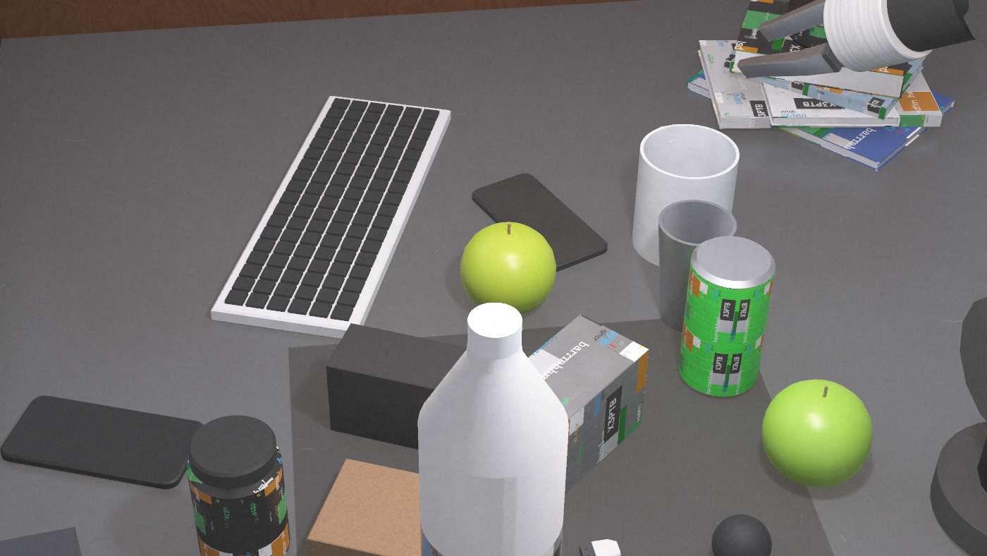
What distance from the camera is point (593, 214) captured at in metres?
1.437

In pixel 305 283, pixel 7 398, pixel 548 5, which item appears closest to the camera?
pixel 7 398

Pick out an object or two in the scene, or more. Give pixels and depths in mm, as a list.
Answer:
- mug [682, 159]: 1398 mm
- bottle [492, 449]: 841 mm

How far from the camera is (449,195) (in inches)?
57.44

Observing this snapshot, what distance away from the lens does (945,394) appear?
4.087 ft

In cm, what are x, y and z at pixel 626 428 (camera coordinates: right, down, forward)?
(10.5, 11.9, 119.2)

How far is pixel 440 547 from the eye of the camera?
0.898 m

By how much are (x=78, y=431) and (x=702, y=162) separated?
60.4 cm

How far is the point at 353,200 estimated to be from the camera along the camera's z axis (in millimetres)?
1421

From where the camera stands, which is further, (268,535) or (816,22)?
(816,22)

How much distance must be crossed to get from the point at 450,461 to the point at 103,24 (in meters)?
1.014

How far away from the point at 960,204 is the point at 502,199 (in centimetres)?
44.3

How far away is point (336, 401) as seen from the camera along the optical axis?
1180 mm

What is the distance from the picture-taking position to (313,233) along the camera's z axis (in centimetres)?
138.0

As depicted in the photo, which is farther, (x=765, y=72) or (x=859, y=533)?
(x=765, y=72)

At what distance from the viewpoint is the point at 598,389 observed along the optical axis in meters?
1.125

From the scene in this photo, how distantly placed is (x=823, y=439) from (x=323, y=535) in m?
0.373

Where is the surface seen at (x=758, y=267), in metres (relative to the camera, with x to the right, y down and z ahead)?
(0.207, -0.009, 1.176)
